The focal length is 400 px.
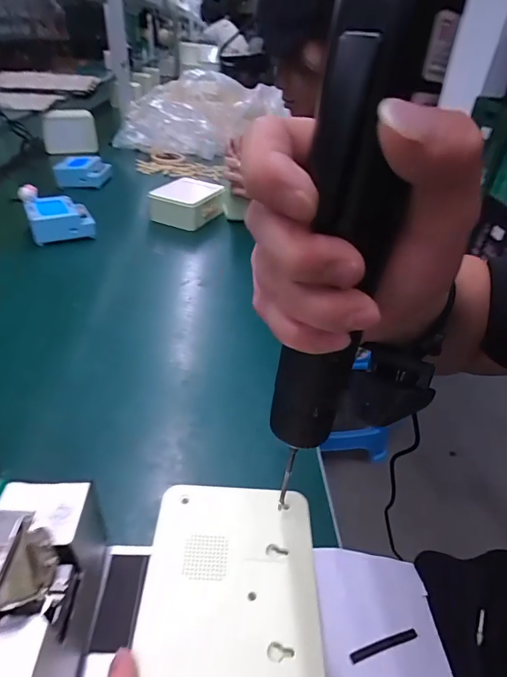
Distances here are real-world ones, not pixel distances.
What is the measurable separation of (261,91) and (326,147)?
1341 mm

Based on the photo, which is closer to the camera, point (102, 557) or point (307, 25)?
point (102, 557)

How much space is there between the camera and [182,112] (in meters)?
1.173

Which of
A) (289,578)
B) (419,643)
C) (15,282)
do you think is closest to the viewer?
(289,578)

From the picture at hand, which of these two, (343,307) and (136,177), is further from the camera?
(136,177)

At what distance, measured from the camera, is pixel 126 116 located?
4.363 feet

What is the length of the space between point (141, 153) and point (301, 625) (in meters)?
1.197

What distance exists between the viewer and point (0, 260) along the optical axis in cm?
66.5

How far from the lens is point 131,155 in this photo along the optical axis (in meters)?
1.147

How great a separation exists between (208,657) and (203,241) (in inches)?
27.46

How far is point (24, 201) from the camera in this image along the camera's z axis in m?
0.689

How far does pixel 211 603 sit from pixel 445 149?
25.0 centimetres

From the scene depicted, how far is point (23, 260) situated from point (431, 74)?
719 mm

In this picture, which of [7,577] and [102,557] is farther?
[102,557]

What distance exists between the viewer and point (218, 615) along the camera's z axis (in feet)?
0.745

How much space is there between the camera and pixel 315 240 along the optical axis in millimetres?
141

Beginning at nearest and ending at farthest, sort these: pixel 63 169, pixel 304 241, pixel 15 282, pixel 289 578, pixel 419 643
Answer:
pixel 304 241 → pixel 289 578 → pixel 419 643 → pixel 15 282 → pixel 63 169

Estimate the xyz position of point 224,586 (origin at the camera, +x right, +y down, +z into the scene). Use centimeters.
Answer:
(-1.7, 14.7, 23.9)

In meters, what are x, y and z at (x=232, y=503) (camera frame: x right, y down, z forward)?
(-0.015, 0.114, 0.280)

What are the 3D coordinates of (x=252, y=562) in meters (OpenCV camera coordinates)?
(-0.001, 0.140, 0.251)

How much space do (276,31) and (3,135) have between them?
47.05 inches

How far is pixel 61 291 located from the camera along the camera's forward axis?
0.729 metres

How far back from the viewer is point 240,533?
264mm
